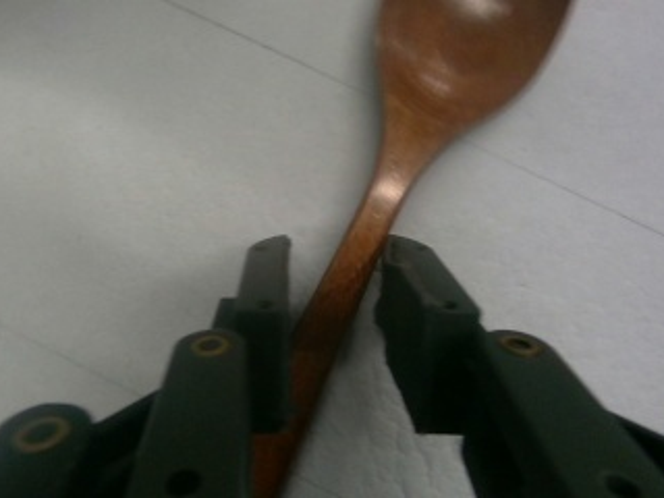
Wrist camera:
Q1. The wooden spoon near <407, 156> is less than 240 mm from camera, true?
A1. yes

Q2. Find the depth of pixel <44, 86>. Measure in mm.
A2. Pixel <44, 86> is at a depth of 108 mm.

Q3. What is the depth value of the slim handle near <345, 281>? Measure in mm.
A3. The slim handle near <345, 281> has a depth from the camera of 97 mm.

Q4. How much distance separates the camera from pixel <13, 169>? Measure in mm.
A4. Pixel <13, 169> lies at roughly 106 mm from the camera.

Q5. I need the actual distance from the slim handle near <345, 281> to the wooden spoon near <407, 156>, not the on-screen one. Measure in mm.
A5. distance from the slim handle near <345, 281> to the wooden spoon near <407, 156> is roughly 33 mm

